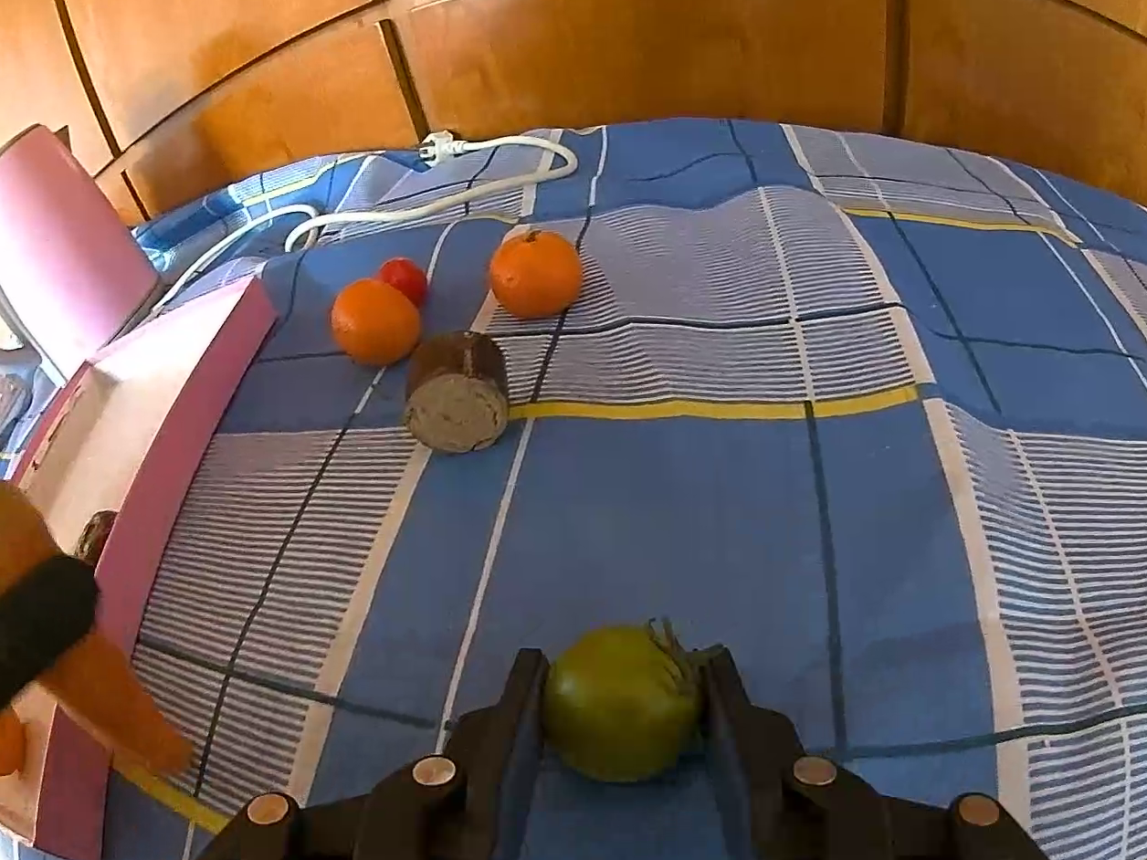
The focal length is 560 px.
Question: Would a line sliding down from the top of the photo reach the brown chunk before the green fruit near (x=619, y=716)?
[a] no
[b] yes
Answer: b

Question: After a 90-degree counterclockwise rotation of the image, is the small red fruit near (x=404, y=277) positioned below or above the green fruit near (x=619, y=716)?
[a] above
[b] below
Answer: b

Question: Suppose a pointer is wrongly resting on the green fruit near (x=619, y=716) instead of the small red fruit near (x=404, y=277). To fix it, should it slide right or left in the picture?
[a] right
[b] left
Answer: b

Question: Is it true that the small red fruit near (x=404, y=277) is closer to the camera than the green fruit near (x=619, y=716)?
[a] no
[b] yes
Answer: a

